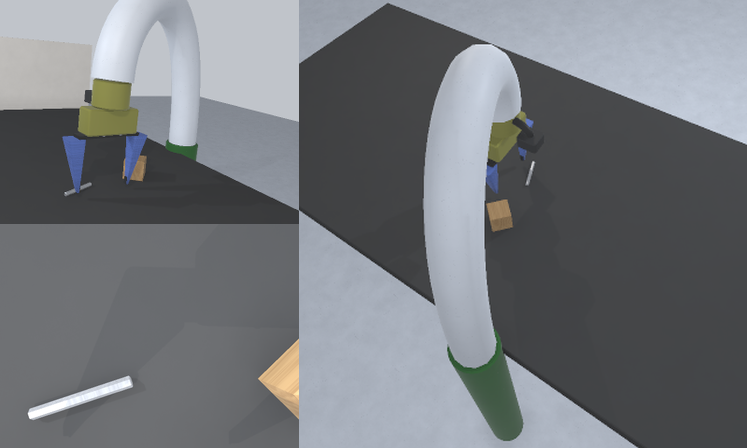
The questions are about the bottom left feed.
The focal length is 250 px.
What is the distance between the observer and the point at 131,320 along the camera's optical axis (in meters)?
0.152

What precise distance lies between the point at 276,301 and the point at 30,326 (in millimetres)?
149

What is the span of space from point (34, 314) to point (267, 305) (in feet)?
0.461

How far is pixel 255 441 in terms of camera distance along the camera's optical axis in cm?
14.9

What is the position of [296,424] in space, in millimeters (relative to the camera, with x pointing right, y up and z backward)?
(88, -52, -148)

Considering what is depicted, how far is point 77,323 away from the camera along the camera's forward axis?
153 mm

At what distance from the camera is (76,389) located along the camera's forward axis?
0.504ft

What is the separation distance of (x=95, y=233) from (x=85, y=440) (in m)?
0.127

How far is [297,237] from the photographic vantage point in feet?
0.486

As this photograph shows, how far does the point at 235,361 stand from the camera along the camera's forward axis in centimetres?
15.0

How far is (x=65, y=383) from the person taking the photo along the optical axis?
154mm

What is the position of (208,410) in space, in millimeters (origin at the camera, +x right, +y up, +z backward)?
(35, -45, -151)

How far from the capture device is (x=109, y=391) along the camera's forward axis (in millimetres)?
146

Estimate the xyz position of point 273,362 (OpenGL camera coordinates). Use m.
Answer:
(0.074, -0.016, -0.149)

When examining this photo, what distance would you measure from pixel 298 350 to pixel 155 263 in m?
0.094

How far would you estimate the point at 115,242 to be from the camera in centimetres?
15.2
